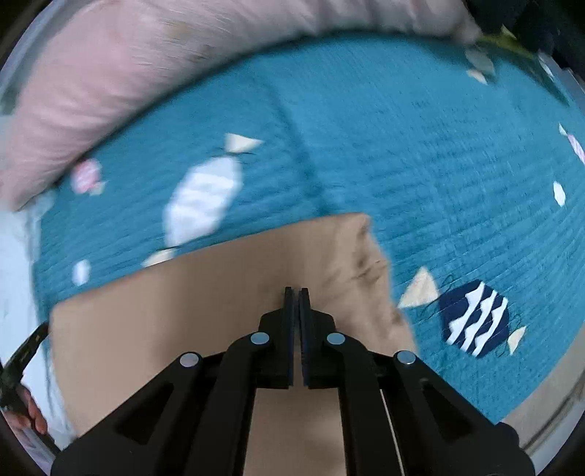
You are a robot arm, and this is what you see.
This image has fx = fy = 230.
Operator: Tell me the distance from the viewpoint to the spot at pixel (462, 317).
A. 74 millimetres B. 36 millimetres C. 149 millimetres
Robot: C
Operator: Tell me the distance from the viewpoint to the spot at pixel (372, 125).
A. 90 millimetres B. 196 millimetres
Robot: B
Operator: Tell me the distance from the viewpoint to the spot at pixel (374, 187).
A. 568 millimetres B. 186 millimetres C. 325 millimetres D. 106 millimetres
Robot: B
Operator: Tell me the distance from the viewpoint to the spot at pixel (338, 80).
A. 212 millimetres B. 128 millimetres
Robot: A
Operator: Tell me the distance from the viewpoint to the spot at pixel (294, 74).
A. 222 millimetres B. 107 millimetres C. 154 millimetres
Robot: A
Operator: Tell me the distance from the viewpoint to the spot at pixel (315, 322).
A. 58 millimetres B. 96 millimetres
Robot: B
